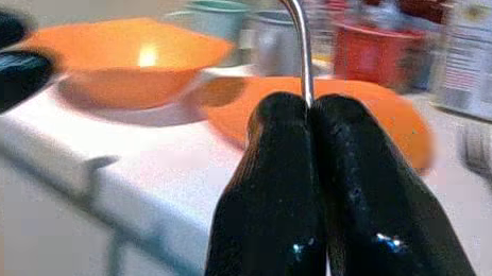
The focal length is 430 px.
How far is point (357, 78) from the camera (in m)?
0.520
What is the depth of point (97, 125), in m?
0.360
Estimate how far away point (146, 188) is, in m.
0.276
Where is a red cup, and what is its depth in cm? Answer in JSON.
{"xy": [376, 55], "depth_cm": 50.4}
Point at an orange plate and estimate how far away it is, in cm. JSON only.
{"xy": [227, 99], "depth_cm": 41.9}
